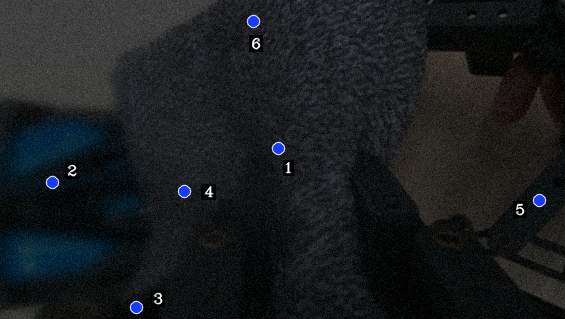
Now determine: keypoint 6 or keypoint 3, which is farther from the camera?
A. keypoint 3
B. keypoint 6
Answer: B. keypoint 6
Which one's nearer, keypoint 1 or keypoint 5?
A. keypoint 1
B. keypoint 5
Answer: A. keypoint 1
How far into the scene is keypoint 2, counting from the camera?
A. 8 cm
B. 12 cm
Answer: B. 12 cm
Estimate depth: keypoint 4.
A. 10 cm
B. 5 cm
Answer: A. 10 cm
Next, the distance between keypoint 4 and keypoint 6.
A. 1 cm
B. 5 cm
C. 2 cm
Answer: B. 5 cm
